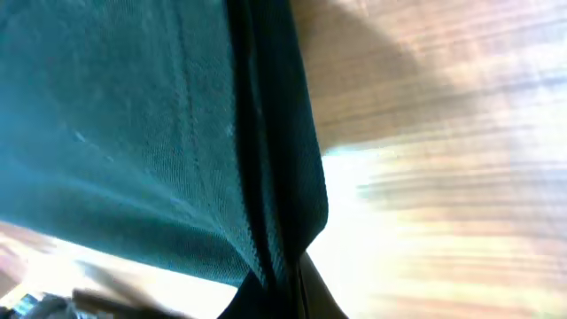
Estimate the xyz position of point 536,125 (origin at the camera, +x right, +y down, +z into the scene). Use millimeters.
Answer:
(72, -9, 80)

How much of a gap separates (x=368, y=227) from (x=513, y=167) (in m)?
0.059

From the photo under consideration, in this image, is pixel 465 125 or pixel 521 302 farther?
pixel 521 302

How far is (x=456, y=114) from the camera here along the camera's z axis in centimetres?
8.6

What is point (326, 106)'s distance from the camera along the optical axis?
0.100 m

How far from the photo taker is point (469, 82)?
0.079 m

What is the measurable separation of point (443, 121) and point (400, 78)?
0.020 m

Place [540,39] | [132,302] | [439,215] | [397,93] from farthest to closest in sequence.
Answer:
1. [132,302]
2. [439,215]
3. [397,93]
4. [540,39]

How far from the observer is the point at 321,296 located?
0.062m

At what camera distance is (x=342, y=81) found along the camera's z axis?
9.3cm

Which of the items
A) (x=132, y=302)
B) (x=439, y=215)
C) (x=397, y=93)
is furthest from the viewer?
(x=132, y=302)

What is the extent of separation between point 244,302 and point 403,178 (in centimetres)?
7.4

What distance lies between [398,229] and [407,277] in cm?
3.5

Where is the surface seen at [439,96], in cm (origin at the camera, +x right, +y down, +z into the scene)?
(4.7, -1.8, 8.4)

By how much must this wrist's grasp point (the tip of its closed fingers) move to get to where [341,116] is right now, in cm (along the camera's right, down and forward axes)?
(2.1, -5.0, 0.6)

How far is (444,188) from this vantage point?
103 millimetres

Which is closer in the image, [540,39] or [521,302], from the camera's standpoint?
[540,39]

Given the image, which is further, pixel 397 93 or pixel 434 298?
pixel 434 298

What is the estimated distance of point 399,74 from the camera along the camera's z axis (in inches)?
3.35

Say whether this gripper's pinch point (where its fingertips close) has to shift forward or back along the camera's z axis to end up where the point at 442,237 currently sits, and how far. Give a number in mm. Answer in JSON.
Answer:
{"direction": "forward", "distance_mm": 22}

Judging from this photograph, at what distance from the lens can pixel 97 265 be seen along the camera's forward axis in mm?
343

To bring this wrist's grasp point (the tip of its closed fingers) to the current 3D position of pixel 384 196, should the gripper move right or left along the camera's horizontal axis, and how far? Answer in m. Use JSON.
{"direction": "right", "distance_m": 0.042}

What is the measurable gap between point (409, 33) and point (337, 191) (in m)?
0.067

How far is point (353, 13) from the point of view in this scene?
80 mm

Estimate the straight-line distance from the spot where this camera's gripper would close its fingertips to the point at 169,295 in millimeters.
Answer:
270

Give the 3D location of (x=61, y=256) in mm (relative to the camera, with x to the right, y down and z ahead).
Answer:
(-296, 132, 384)

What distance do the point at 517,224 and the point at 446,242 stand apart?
0.026 m
